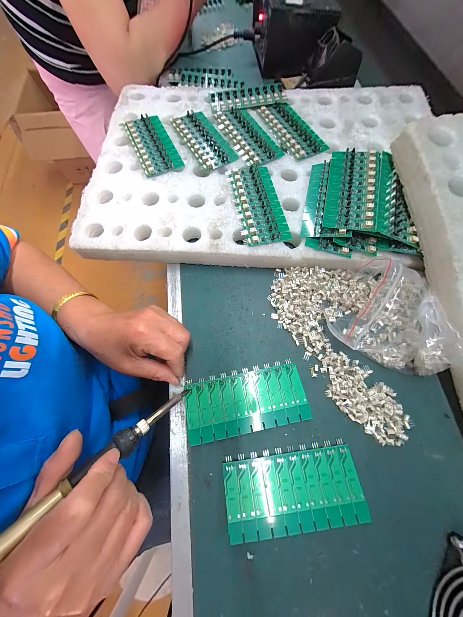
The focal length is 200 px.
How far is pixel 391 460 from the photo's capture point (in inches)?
8.64

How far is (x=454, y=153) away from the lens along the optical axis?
0.772 ft

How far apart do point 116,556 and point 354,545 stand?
8.65 inches

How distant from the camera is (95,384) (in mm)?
258

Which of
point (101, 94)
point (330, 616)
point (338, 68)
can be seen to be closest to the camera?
point (330, 616)

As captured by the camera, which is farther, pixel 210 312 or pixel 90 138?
pixel 90 138

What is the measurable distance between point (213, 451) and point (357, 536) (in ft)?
0.537

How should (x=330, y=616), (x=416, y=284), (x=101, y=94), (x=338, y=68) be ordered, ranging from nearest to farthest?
(x=330, y=616) → (x=416, y=284) → (x=338, y=68) → (x=101, y=94)

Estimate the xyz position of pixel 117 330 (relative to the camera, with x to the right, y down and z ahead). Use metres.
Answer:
(-0.119, 0.023, 0.208)

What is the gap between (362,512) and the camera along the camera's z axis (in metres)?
0.196

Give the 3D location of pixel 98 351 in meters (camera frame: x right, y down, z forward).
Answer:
(-0.139, 0.045, 0.209)

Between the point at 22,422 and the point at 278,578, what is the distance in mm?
275

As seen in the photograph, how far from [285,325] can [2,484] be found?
290 mm

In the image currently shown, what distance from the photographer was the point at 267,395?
0.236m

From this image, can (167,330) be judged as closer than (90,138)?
Yes

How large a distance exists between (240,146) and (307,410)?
1.313 ft

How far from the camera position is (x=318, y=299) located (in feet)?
0.887

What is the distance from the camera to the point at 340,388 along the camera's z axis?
239 mm

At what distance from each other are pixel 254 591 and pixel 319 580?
0.062m

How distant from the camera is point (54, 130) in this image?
1007 millimetres

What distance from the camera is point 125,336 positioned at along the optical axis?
200mm

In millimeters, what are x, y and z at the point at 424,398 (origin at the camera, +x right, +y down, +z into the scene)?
(231, 108, 239)

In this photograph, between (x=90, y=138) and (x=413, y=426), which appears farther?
(x=90, y=138)
